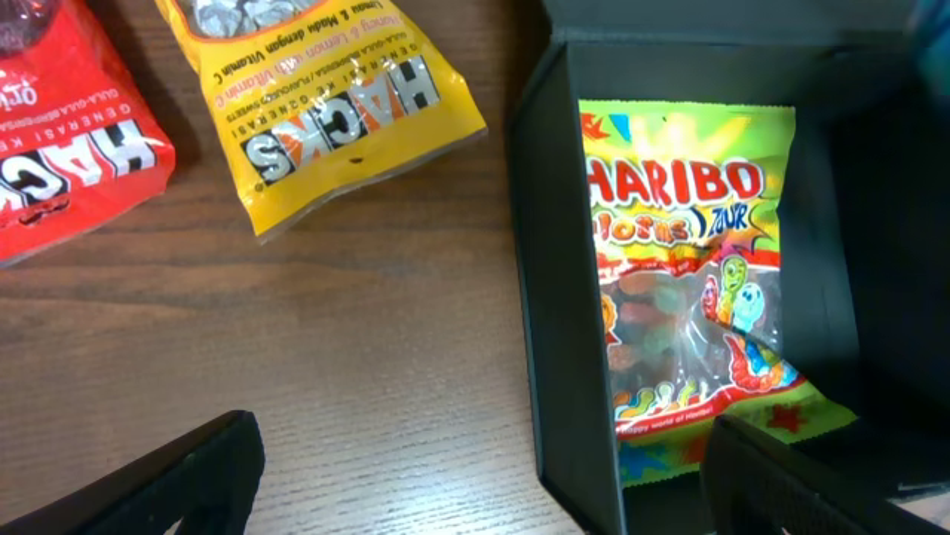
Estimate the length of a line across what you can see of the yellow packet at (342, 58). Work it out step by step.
True size ≈ 9.6 cm
Edges: (212, 116), (416, 27)
Apparent size = √((416 - 212)² + (116 - 27)²) = 223 px
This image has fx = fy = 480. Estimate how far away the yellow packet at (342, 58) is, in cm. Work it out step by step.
Depth = focal length × true size / apparent size = 480 × 9.6 / 223 = 20.7 cm
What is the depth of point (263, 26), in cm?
20.1
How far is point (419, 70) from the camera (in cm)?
21.5
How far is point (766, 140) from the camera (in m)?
0.248
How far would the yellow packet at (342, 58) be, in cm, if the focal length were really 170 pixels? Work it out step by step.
Depth = focal length × true size / apparent size = 170 × 9.6 / 223 = 7.3 cm
